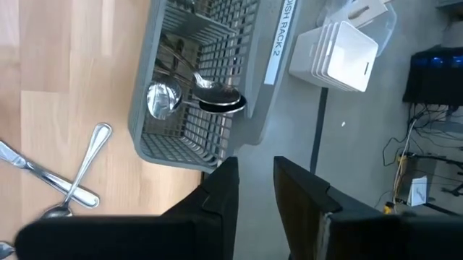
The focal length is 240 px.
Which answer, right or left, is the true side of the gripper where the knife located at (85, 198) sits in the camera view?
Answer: left
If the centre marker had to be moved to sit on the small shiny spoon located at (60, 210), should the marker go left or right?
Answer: left
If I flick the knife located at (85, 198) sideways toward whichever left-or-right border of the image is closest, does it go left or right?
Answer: left
